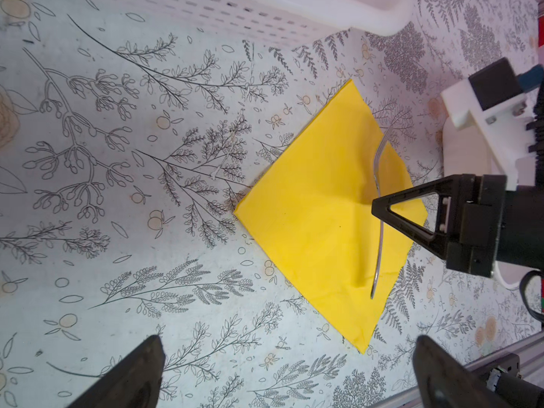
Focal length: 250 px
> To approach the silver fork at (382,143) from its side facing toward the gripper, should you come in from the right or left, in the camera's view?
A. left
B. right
A
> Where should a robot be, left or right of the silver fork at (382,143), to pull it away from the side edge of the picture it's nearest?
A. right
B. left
B
